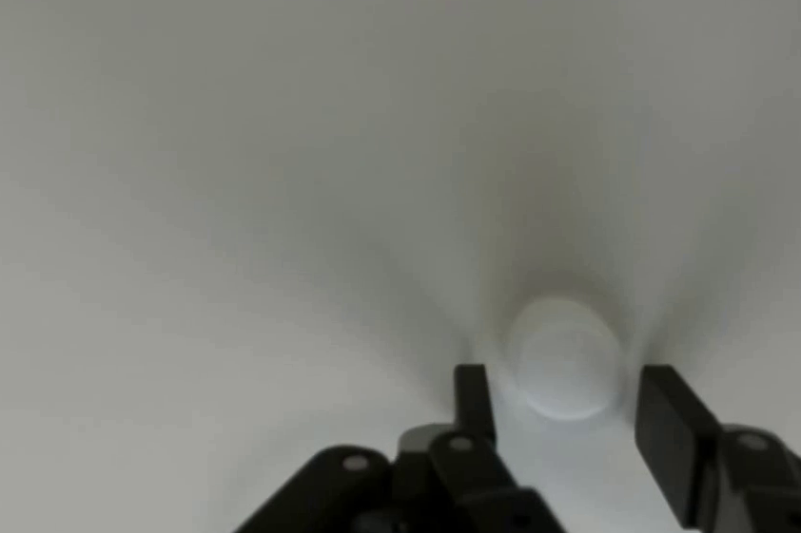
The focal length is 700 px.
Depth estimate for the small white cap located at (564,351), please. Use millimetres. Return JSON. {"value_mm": 163}
